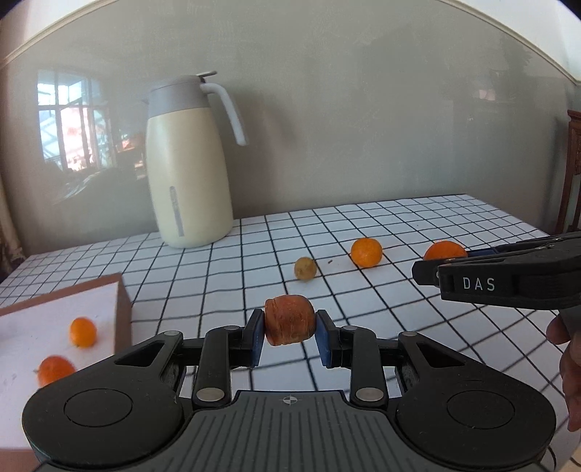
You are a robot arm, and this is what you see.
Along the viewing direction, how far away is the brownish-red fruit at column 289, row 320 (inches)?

roughly 5.3in

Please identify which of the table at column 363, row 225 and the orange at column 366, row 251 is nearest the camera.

the orange

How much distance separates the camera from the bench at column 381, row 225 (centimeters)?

roughly 44.5cm

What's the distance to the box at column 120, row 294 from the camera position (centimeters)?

roughly 23.9cm

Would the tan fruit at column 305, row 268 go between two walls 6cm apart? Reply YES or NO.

YES

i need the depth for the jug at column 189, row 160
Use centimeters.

roughly 36.2cm

